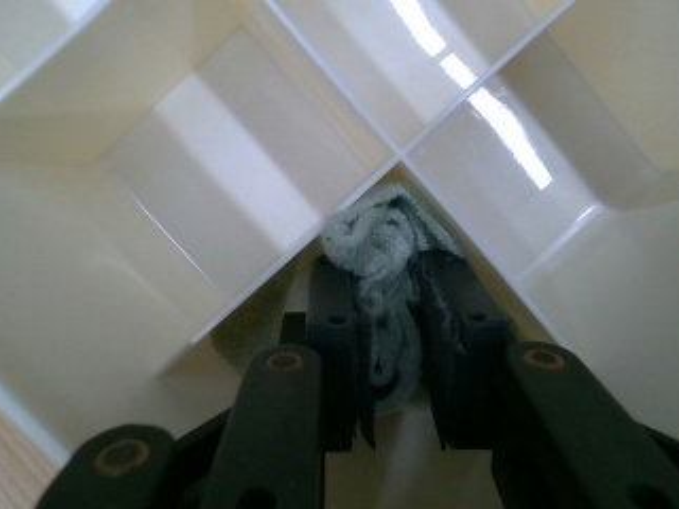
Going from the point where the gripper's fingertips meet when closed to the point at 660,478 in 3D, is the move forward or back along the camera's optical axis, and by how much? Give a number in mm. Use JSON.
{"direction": "back", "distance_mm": 66}

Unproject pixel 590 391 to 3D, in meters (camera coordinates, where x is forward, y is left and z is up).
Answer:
(0.060, -0.033, -0.018)

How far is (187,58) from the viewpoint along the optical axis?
0.122 meters

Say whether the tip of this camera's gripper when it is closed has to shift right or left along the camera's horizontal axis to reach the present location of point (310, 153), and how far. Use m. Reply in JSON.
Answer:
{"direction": "left", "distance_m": 0.018}

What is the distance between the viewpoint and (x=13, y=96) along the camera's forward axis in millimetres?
86

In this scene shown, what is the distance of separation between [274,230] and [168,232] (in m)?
0.031

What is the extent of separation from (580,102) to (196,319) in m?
0.126

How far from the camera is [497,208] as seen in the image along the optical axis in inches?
5.26

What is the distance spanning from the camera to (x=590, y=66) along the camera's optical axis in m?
0.124

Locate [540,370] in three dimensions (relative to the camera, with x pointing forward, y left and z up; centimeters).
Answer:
(6.4, -2.8, -1.6)

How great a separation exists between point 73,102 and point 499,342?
10.0 centimetres

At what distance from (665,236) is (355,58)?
0.309 ft

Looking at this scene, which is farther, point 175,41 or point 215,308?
point 215,308

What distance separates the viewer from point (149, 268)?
126 millimetres

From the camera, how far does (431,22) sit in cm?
12.8

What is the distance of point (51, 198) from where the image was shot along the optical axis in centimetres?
10.8

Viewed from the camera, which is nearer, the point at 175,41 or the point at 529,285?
the point at 175,41

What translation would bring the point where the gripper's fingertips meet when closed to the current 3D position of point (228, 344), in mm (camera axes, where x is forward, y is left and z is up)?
(21, 42, -19)

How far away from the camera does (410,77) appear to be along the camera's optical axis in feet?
0.424

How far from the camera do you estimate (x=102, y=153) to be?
131mm

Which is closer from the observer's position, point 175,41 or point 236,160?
point 175,41

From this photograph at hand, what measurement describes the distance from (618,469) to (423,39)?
0.116 m

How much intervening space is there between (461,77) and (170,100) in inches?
3.24

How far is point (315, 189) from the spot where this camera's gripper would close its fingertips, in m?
0.037

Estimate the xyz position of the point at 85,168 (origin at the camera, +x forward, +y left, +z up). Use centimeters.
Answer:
(13.0, 7.2, 2.4)
